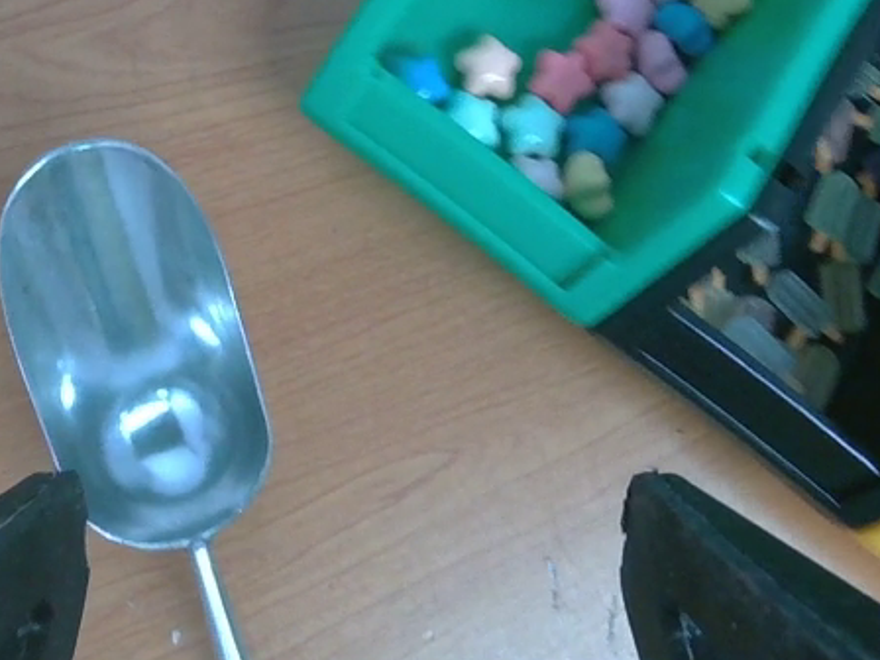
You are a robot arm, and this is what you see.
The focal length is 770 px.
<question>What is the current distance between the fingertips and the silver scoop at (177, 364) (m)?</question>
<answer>0.146 m.</answer>
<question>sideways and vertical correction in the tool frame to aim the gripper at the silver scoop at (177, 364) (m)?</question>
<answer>Left: 0.054 m, down: 0.058 m.</answer>
